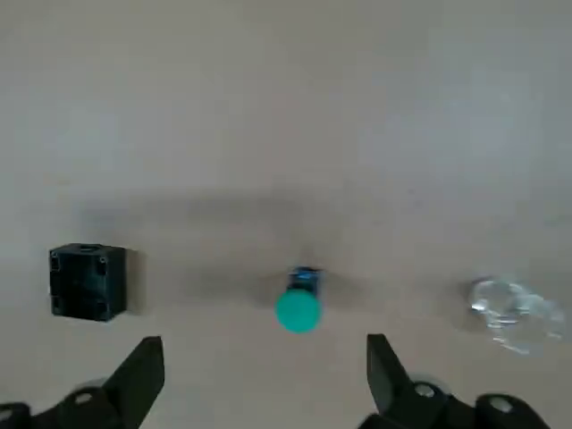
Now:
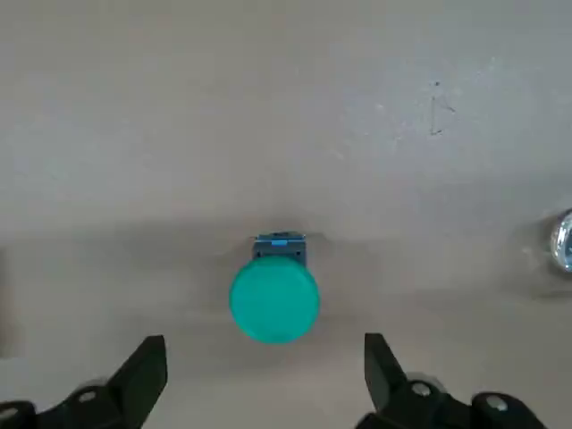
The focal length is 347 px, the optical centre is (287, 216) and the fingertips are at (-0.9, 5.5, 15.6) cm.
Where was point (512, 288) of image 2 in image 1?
[444, 322]
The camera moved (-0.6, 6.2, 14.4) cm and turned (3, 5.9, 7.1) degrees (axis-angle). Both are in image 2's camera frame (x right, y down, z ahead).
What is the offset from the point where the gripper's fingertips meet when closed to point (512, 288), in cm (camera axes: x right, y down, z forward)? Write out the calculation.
In image 1: (444, 322)
Lens distortion: small
With the camera's turn undone = (444, 322) rotated by (-3, -5.9, -7.1) degrees = (417, 320)
Parallax in x = 417 - 512 = -95 px
Pixels from centre = 417 - 287 = 130 px
Depth = (focal length * move right - pixels from centre * move ahead) / parallax = (347 * (-0.6) - 130 * 14.4) / (-95) = (-208.2 - 1872) / (-95) = -2080.2 / (-95) = 21.9 cm
Right of the camera ≈ 14.4 cm
Down from the camera ≈ 4.6 cm
Offset = (right, down, depth) - fingertips = (14.4, 4.6, 21.9) - (-0.9, 5.5, 15.6) = (15.3, -0.9, 6.3) cm
Would closing now pinch that exact spot? no
